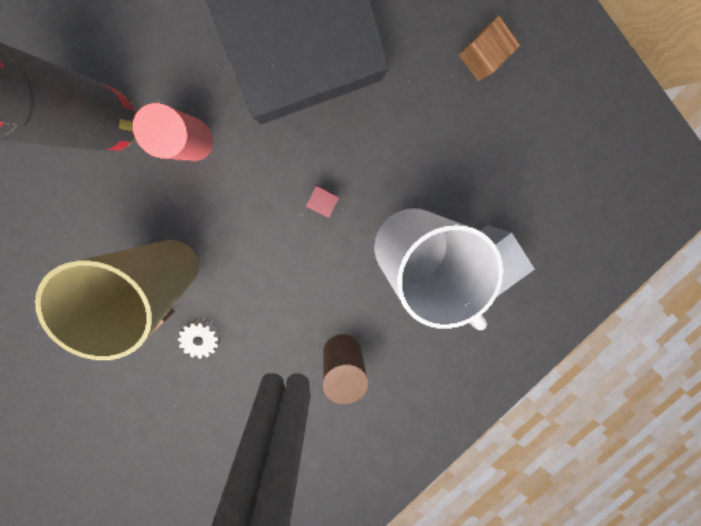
[INFO] the cup near (111, 304) depth from viewpoint (cm): 25.8
[INFO] the gear near (199, 344) to the box near (299, 51) straight line (cm): 28.4
[INFO] distance the cup near (111, 304) to the can near (59, 106) (cm): 14.4
[INFO] depth reading for the block near (322, 202) (cm): 28.8
[INFO] the can near (59, 106)-to-box near (299, 51) depth gap (cm): 4.8
